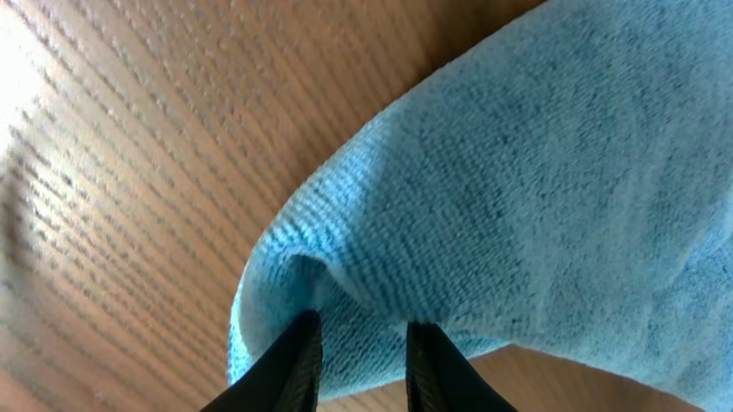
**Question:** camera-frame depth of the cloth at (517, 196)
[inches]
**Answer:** 3.7

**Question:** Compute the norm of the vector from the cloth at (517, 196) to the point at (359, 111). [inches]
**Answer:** 1.9

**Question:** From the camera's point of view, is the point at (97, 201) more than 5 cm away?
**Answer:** yep

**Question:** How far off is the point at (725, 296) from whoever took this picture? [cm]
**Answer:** 14.8

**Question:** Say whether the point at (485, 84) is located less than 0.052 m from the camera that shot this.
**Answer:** nope

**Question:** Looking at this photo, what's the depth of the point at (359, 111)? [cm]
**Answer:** 10.2

